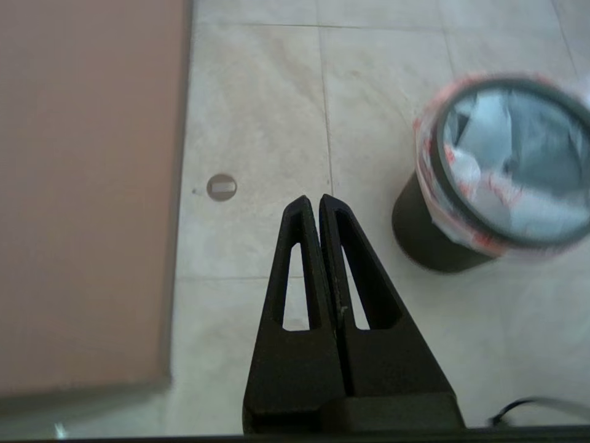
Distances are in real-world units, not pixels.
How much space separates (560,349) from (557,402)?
9.2cm

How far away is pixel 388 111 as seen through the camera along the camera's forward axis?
0.914 meters

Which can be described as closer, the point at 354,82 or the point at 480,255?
the point at 480,255

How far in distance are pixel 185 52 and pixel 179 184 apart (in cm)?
31.5

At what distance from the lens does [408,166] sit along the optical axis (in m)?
0.860

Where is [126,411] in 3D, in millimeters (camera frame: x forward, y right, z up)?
(638, -278, -314)

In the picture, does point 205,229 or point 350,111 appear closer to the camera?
point 205,229

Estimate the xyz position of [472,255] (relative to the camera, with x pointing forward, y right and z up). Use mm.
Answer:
(637, 279, -54)

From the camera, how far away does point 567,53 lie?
40.91 inches

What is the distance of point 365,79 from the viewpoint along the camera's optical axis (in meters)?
0.949

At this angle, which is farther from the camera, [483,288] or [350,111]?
[350,111]

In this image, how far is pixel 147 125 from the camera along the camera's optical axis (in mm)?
646

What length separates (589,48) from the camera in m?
1.058

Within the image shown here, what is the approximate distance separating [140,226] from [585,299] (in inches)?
32.28

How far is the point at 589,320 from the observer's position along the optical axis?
0.758 meters

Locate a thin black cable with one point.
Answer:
[517, 403]

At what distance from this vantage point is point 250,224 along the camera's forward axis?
0.769 m

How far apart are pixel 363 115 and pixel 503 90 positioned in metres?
0.352
